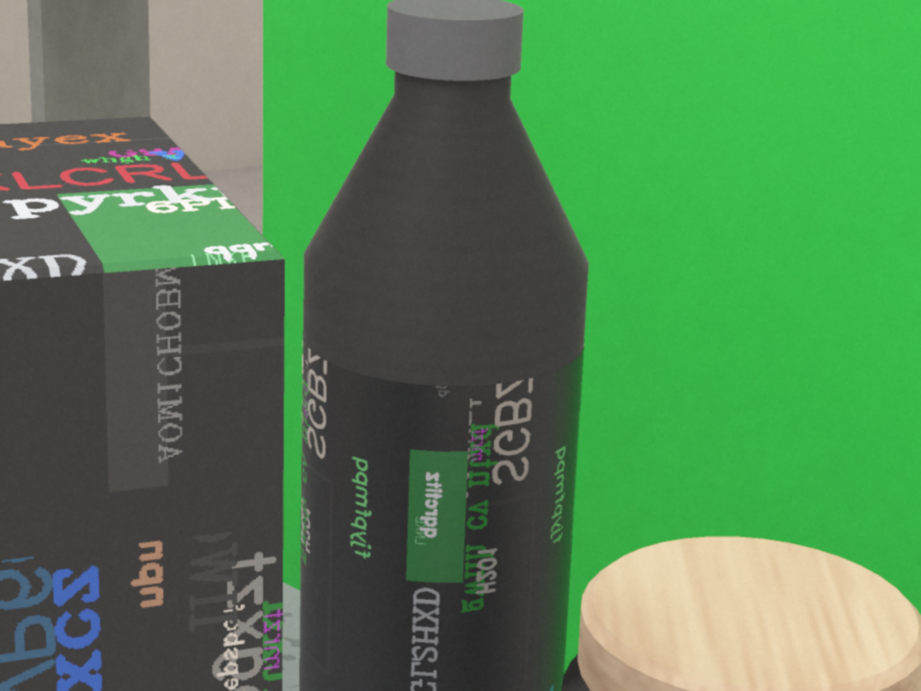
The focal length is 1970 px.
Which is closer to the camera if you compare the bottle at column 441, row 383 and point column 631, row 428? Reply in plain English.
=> Between point column 631, row 428 and the bottle at column 441, row 383, the nearer to the camera turns out to be the bottle at column 441, row 383.
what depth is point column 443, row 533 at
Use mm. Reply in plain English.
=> The depth at point column 443, row 533 is 440 millimeters.
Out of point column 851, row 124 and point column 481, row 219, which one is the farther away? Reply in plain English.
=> In terms of distance to the camera, between point column 851, row 124 and point column 481, row 219 the larger belongs to point column 851, row 124.
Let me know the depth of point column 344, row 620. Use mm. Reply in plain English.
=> From the viewpoint of this photo, point column 344, row 620 is 455 millimeters away.
